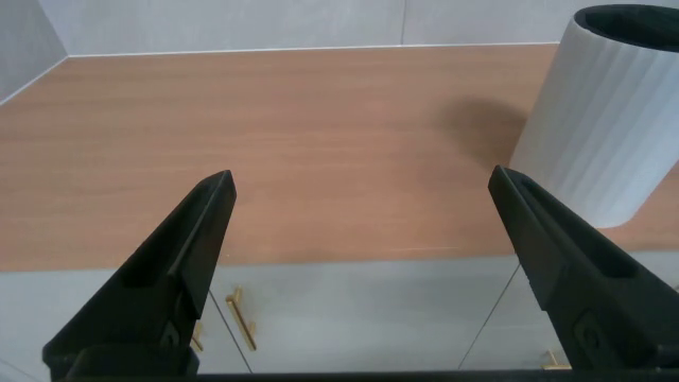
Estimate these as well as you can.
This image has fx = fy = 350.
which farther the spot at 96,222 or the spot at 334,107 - the spot at 334,107
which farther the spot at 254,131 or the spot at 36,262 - the spot at 254,131
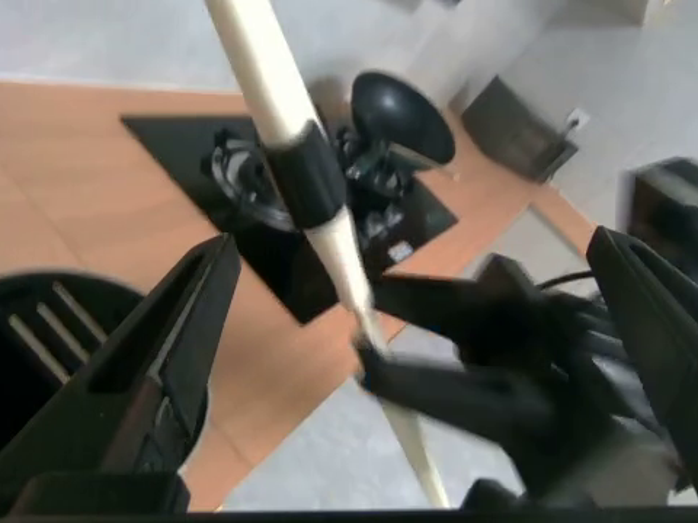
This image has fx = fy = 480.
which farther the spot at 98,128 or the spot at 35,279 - the spot at 98,128
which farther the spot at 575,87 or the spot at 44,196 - the spot at 575,87
